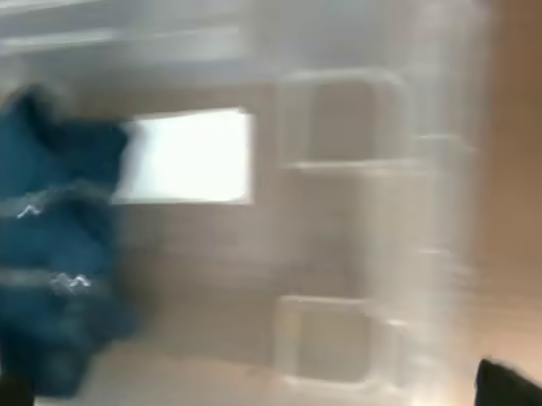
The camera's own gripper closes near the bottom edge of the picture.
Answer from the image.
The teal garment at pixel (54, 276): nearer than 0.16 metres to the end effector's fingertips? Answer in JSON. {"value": false}
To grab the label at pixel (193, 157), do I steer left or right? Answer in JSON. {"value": "left"}
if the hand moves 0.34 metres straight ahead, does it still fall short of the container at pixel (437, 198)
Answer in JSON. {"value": false}
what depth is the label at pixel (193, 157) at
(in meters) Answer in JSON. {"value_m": 0.356}
